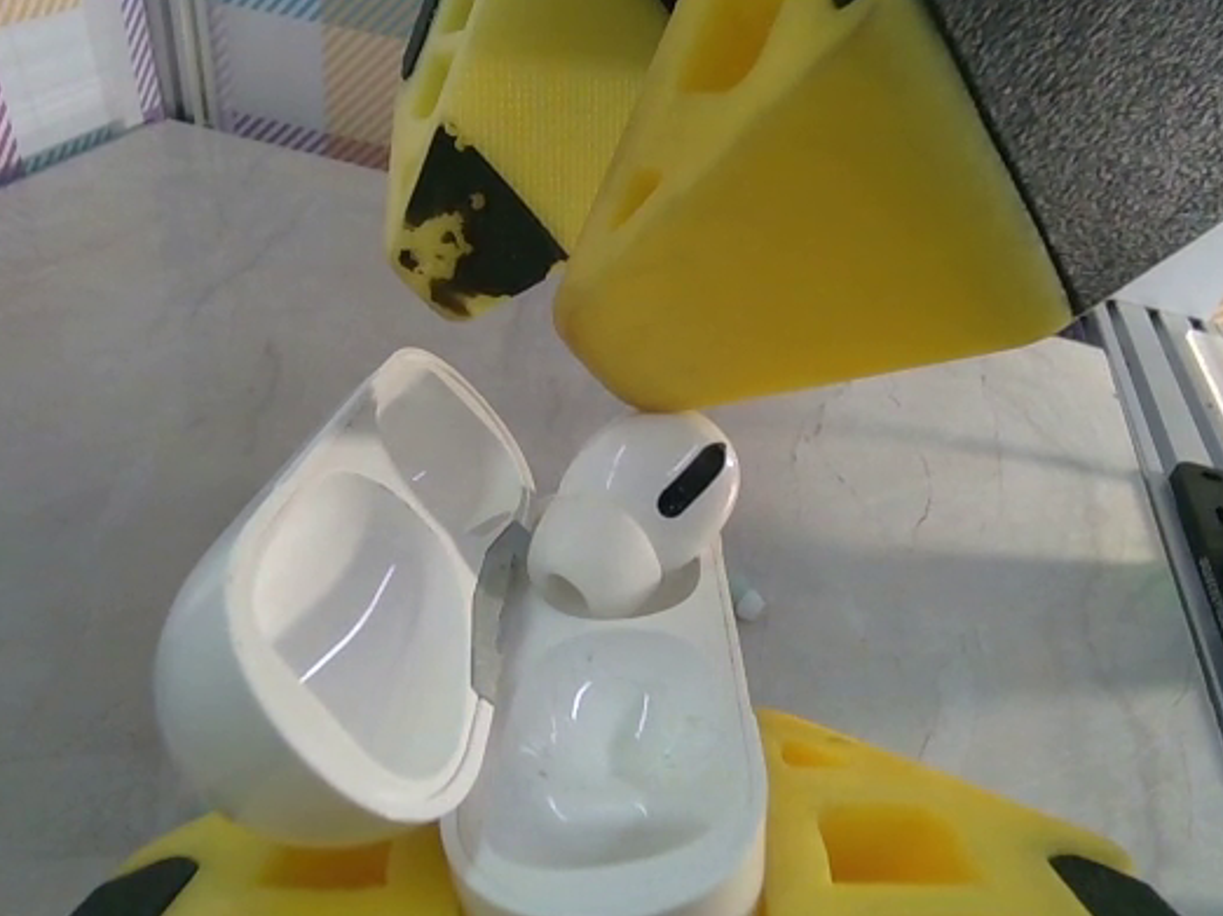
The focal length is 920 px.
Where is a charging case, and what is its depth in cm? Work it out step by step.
Position in the image: (352, 701)
Edge pixels: (234, 522), (762, 874)
Apparent span = sqrt((762 - 234)**2 + (874 - 522)**2) = 635 px
True span ~ 3.8 cm
Depth = focal length * true span / apparent span = 920 * 3.8 / 635 = 5.5 cm
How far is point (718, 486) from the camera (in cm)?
8.4
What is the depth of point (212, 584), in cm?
5.2
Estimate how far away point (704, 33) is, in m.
0.074
